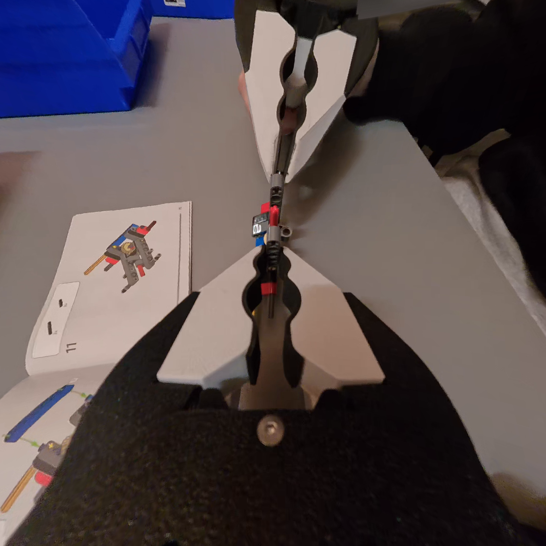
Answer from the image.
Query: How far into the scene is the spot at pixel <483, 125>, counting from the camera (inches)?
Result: 10.8 inches.
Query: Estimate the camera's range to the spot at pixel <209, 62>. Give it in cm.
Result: 32.6 centimetres.
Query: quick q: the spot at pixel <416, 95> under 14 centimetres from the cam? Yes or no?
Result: No.
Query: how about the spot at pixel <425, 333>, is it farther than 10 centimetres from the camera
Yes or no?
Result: Yes.
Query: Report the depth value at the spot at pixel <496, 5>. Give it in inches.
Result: 9.6 inches.
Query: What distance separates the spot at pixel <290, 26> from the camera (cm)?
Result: 14.0 centimetres.
